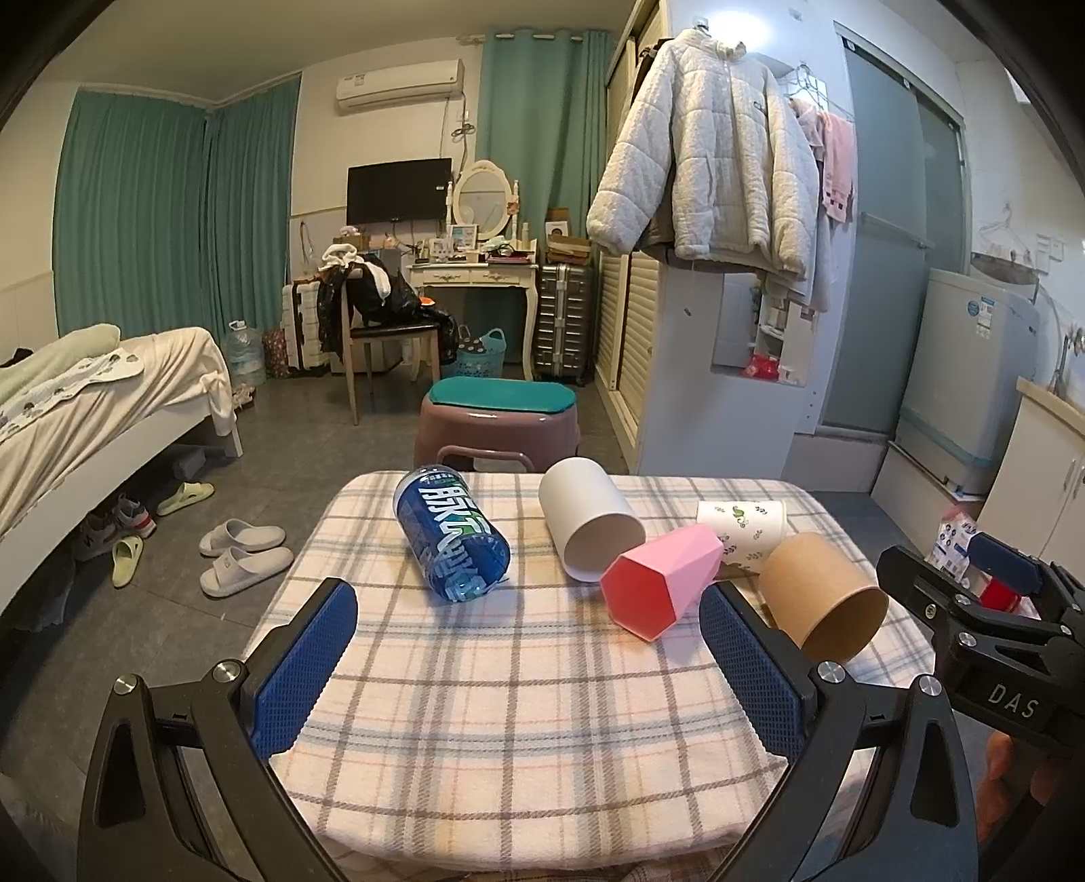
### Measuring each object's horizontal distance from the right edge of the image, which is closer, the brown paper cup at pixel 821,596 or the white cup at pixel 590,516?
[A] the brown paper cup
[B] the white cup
[A]

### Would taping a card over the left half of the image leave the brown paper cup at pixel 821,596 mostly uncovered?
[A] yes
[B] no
[A]

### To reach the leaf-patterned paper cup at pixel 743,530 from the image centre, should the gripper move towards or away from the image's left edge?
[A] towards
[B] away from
[B]

